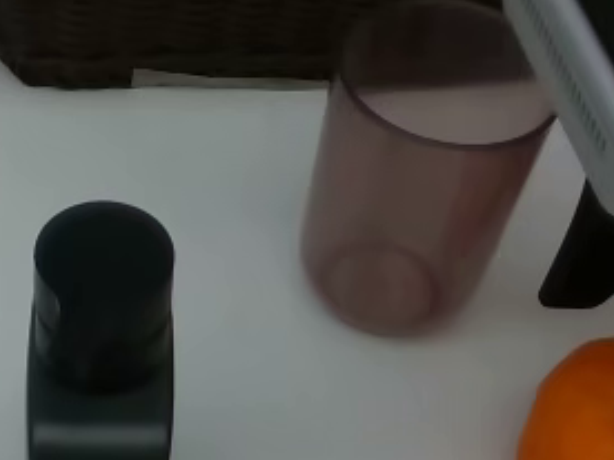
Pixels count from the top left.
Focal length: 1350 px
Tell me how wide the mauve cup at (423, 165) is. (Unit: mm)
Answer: 62 mm
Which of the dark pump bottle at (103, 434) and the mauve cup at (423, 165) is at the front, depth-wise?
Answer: the dark pump bottle
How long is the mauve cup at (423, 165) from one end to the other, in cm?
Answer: 11.5 cm
